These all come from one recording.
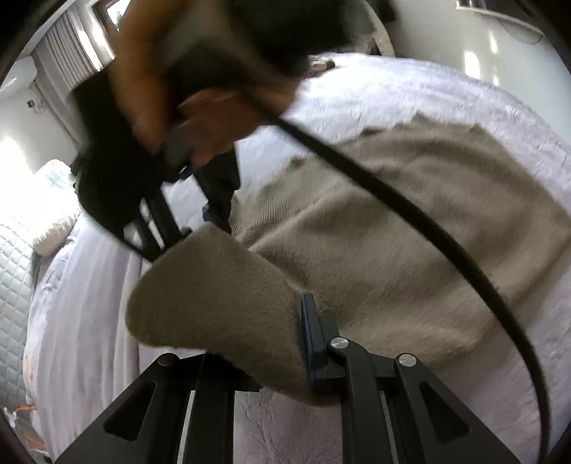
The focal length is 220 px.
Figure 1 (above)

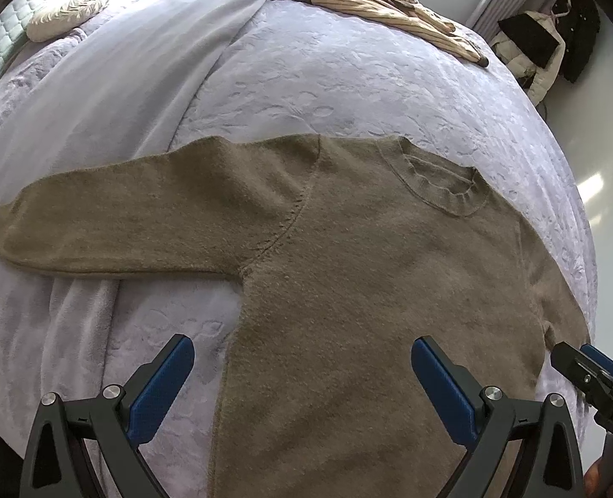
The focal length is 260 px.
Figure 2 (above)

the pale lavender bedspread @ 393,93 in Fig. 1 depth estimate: 13.0 inches
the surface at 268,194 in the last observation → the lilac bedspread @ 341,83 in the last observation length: 8.9 inches
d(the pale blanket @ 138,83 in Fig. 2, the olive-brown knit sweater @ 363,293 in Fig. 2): 15.1 inches
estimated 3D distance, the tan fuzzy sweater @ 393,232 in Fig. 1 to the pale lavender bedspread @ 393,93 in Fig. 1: 14.1 inches
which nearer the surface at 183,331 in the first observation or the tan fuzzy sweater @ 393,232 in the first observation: the surface at 183,331 in the first observation
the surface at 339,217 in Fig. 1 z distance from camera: 7.0 inches
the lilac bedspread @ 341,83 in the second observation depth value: 12.9 inches
